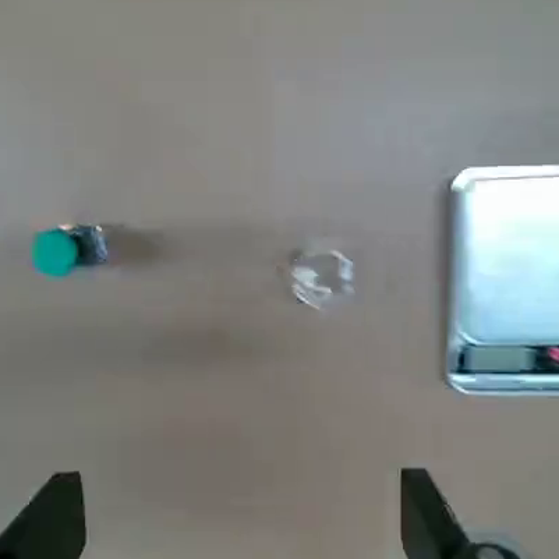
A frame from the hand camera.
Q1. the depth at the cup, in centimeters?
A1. 50.2

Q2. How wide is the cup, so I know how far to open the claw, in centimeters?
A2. 5.9

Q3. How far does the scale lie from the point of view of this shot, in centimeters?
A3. 45.9

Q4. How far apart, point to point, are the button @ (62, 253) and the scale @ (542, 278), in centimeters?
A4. 40.2

